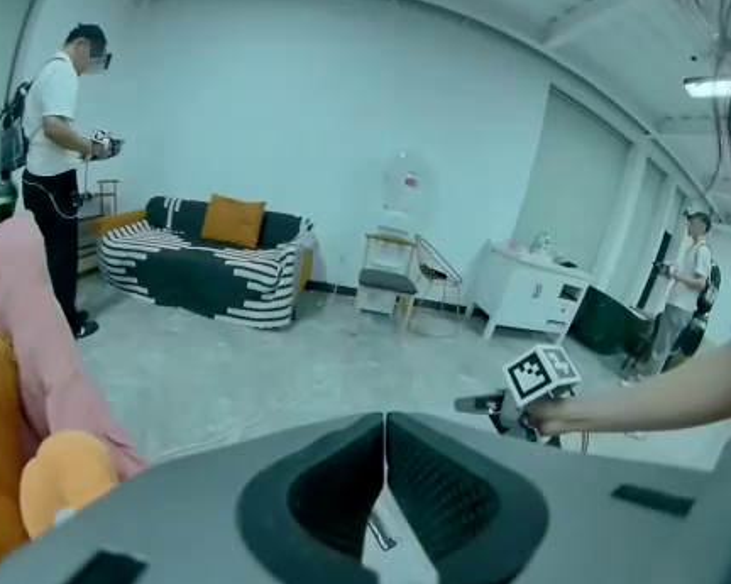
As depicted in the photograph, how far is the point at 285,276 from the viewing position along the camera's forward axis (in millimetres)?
1556

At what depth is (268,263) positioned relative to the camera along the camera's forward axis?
1.59 meters

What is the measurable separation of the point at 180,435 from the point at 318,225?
5.749 feet

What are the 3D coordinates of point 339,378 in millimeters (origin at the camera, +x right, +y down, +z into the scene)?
(-144, 467, 1335)

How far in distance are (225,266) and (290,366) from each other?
775mm

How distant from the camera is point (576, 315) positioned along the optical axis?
229.8 cm

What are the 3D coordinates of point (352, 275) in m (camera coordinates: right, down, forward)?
(-0.116, -0.154, 2.294)

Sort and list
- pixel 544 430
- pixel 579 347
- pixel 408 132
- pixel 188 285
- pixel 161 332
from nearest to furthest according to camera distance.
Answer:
pixel 544 430 < pixel 161 332 < pixel 188 285 < pixel 408 132 < pixel 579 347

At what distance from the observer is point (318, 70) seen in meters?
1.62

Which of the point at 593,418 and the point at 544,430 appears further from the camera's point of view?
the point at 544,430

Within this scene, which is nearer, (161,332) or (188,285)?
(161,332)

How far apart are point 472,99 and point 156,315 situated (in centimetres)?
291.7

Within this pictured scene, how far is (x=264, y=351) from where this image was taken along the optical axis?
141.5 cm

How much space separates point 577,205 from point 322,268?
2742 millimetres

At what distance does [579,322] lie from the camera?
7.423 ft

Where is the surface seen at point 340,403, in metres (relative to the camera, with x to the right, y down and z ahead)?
(-0.122, 0.538, 1.169)

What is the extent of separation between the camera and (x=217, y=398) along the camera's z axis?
1035mm

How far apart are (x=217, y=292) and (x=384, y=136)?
67.23 inches

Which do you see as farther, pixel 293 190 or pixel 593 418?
pixel 293 190

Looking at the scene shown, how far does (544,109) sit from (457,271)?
5.890ft

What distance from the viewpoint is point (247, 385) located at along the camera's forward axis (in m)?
1.16

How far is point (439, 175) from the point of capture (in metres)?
1.97

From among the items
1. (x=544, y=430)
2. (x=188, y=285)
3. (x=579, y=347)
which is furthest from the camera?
(x=579, y=347)
